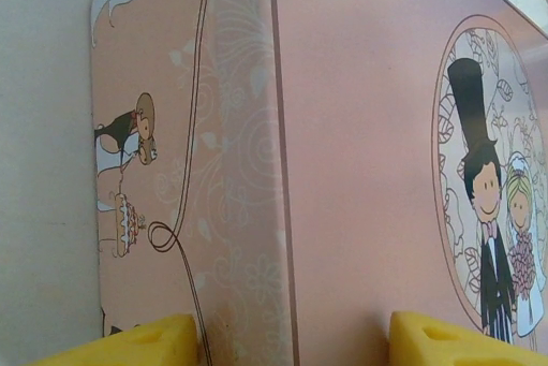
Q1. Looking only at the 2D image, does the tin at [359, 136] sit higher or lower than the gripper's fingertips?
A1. Higher

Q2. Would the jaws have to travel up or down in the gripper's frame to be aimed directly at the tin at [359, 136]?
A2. Up

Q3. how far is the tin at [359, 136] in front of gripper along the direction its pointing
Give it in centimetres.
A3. 2.2 cm

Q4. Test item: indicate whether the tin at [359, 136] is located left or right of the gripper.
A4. Right

